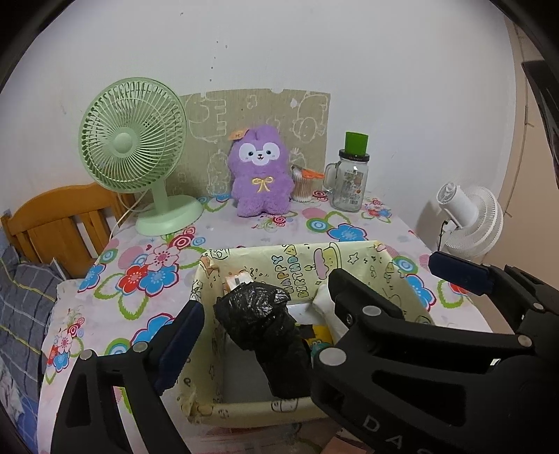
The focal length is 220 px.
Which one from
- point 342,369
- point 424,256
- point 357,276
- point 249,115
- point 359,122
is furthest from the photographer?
point 359,122

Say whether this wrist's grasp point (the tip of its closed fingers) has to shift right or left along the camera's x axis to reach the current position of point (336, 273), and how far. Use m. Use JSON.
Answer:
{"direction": "right", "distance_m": 0.029}

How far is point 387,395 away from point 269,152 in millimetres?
474

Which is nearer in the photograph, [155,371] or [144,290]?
[155,371]

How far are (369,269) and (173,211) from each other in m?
0.417

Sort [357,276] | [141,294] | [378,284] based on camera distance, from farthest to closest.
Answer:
[141,294], [357,276], [378,284]

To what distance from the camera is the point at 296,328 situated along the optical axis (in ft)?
0.517

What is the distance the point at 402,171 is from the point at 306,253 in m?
0.597

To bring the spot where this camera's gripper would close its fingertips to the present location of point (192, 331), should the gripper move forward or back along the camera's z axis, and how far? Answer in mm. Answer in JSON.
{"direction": "back", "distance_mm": 37}

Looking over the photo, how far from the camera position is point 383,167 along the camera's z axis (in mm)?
593

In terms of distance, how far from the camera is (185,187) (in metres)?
0.540

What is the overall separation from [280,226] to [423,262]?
0.978 ft

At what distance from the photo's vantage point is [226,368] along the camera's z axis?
7.67 inches

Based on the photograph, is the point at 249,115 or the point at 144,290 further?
the point at 249,115

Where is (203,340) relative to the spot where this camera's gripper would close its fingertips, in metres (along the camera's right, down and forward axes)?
(-0.061, 0.041, 0.019)

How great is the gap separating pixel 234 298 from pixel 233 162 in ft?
1.270

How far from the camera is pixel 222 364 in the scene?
186mm

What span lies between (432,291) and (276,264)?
27.1cm

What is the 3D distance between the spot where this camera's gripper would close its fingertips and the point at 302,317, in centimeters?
13.1

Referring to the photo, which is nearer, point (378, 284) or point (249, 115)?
point (378, 284)

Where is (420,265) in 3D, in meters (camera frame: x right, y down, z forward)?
(0.259, 0.041, 0.340)

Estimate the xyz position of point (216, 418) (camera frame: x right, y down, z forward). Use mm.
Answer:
(-37, 98, 87)

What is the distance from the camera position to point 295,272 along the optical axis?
23.0 cm

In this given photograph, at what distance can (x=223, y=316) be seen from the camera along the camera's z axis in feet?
0.460

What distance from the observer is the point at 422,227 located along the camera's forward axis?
2.510 ft

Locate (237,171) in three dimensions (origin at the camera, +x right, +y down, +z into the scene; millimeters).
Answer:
(-98, -160, 448)

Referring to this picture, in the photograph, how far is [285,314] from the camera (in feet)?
0.500
